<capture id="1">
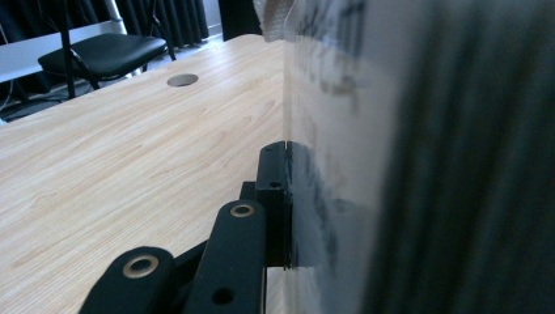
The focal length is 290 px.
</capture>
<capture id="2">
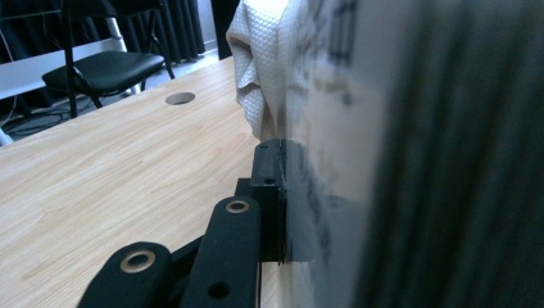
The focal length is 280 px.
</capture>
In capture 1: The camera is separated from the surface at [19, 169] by 29.4cm.
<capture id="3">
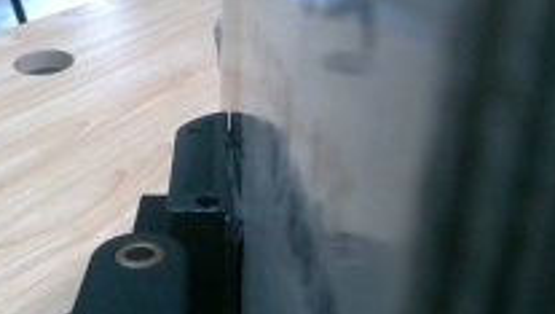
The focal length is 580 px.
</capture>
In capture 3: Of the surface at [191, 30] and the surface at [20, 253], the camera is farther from the surface at [191, 30].
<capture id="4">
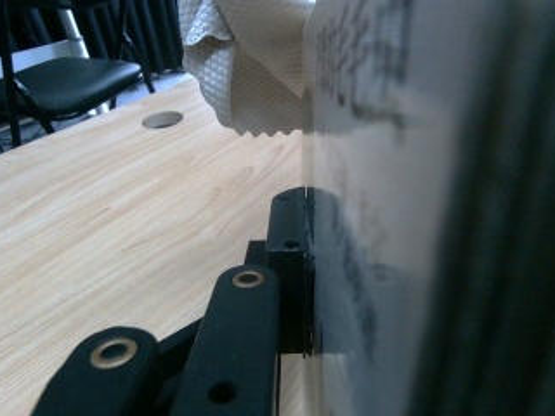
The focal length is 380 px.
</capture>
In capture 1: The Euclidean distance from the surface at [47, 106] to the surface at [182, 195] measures 185.5cm.
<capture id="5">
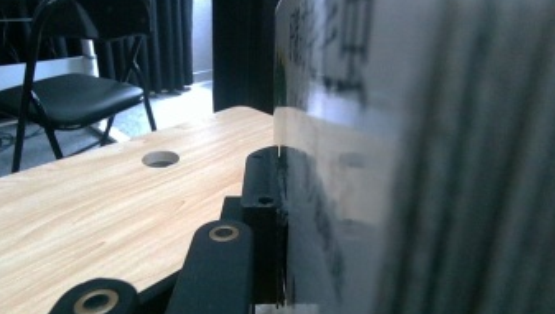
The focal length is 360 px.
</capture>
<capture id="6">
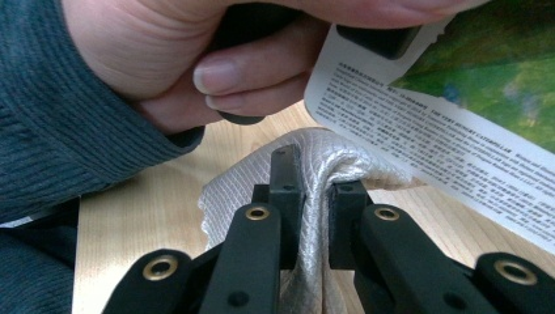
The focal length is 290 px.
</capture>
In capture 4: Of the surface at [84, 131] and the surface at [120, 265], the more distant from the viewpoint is the surface at [84, 131].
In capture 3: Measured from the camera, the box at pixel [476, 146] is 4.3cm away.
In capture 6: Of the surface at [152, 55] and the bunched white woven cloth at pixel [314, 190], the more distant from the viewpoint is the bunched white woven cloth at pixel [314, 190].
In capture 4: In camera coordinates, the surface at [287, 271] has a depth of 9.4cm.
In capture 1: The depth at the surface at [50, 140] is 33.4cm.
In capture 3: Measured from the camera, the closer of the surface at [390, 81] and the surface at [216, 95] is the surface at [390, 81].
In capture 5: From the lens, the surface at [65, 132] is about 176.7cm away.
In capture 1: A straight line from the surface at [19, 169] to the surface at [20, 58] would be 156.6cm long.
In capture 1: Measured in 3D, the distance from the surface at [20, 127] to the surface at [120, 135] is 14.2cm.
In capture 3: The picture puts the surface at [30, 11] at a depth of 203.9cm.
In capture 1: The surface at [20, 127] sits 35.8cm from the camera.
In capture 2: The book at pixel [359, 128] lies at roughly 4.6cm from the camera.
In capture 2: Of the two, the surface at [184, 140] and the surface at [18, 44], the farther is the surface at [18, 44].
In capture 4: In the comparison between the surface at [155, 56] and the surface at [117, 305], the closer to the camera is the surface at [117, 305].
